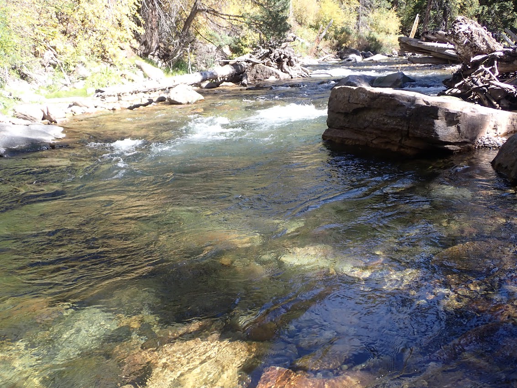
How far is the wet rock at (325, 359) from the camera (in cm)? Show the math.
Endpoints: (293, 362), (349, 355)
Physical span ≈ 33.7 cm
Apparent span = √((349 − 293)² + (362 − 355)²) = 56 px
Focal length ≈ 390 px
Depth = focal length × physical span ÷ apparent span = 390 × 33.7 ÷ 56 = 234.7 cm
